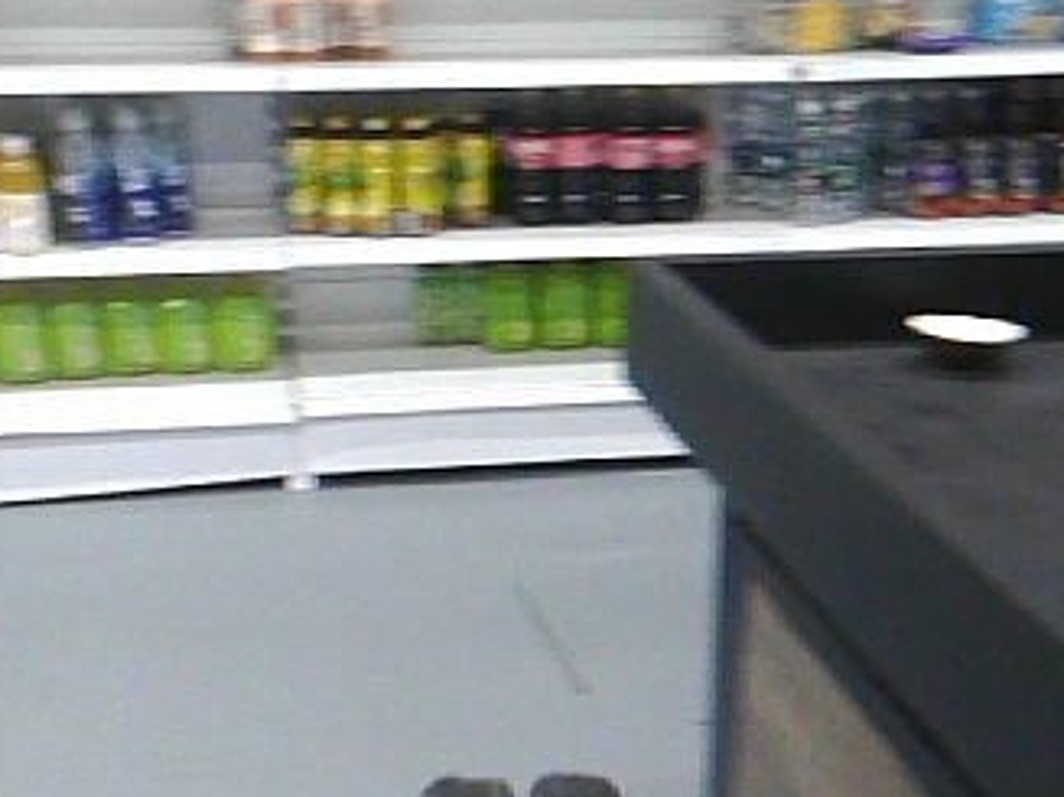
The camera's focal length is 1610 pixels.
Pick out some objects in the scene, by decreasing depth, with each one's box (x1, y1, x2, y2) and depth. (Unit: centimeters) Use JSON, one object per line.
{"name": "green can", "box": [482, 263, 537, 351], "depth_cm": 306.4}
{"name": "green can", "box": [208, 280, 277, 371], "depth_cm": 293.3}
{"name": "green can", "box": [156, 286, 215, 374], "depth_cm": 290.4}
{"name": "green can", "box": [42, 286, 107, 381], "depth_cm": 288.2}

